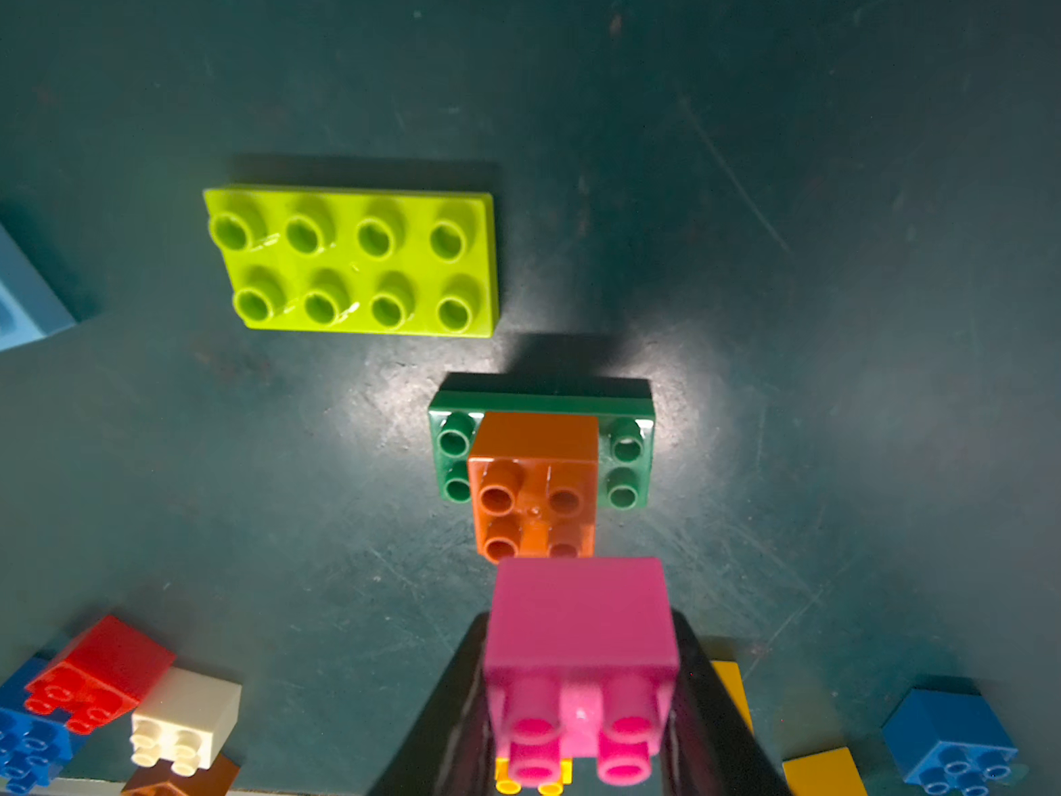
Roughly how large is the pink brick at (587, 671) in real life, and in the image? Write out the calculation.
True span ≈ 3.1 cm
Opposite edges: (484, 672), (678, 671)
Span in pixels = √((678 − 484)² + (672 − 671)²) = 194 px
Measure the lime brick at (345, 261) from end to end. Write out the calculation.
True span ≈ 6.7 cm
Opposite edges: (223, 257), (495, 266)
Span in pixels = √((495 − 223)² + (266 − 257)²) = 272 px
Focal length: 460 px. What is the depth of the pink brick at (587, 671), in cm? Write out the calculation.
Depth = focal length × true span / span in pixels = 460 × 3.1 / 194 = 7.4 cm
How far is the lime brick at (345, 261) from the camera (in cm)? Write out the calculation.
Depth = focal length × true span / span in pixels = 460 × 6.7 / 272 = 11.3 cm
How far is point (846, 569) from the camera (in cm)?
16.3
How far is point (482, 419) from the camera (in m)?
0.124
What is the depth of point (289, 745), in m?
0.236
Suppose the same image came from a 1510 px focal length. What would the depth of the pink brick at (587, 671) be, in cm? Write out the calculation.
Depth = focal length × true span / span in pixels = 1510 × 3.1 / 194 = 24.1 cm
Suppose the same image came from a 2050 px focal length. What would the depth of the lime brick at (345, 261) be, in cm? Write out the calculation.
Depth = focal length × true span / span in pixels = 2050 × 6.7 / 272 = 50.5 cm
